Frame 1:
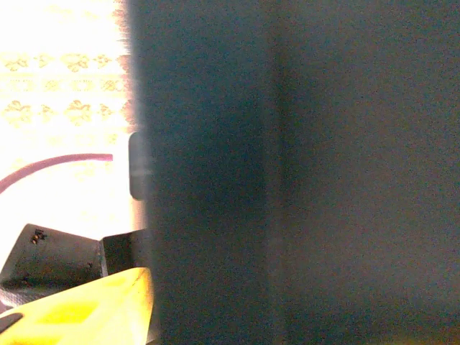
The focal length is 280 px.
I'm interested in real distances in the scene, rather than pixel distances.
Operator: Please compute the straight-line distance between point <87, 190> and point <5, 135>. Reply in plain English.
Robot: About 230 mm apart.
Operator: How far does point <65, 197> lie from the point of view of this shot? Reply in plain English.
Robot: 695 mm, roughly.
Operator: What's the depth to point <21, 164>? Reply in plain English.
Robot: It's about 675 mm away.
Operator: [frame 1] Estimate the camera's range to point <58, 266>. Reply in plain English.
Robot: Around 193 mm.
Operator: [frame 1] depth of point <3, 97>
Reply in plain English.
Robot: Somewhere near 675 mm.
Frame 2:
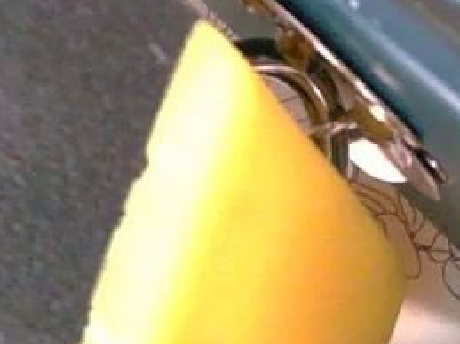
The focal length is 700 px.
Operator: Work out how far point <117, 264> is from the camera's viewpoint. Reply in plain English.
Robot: 42 mm, roughly.
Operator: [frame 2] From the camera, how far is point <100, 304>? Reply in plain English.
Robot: That's 42 mm.
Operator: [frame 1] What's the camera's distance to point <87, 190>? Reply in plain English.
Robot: Close to 708 mm.
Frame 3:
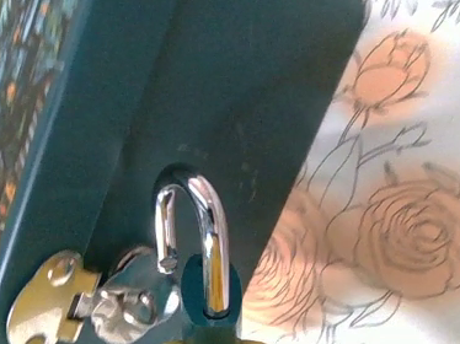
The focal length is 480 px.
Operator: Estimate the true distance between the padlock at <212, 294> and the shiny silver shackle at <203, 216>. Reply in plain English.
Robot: approx 13 mm
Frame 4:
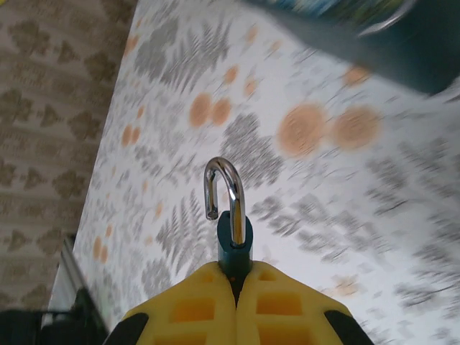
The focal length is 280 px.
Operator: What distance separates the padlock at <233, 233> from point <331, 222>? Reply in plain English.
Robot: Roughly 116 mm.
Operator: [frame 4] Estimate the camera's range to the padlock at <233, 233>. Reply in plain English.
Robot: Roughly 83 mm from the viewpoint.
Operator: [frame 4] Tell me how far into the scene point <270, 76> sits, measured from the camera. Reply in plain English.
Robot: It's roughly 246 mm from the lens.
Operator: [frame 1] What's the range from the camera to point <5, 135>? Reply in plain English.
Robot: Its depth is about 671 mm.
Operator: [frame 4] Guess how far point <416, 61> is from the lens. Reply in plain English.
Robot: That's 122 mm.
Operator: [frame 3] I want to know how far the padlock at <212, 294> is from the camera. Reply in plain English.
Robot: It's 80 mm away.
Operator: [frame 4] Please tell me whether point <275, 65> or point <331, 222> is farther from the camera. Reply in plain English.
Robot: Point <275, 65>, I'd say.
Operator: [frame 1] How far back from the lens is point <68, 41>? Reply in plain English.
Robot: 696 mm or so.
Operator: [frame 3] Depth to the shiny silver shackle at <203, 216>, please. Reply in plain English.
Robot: About 80 mm.
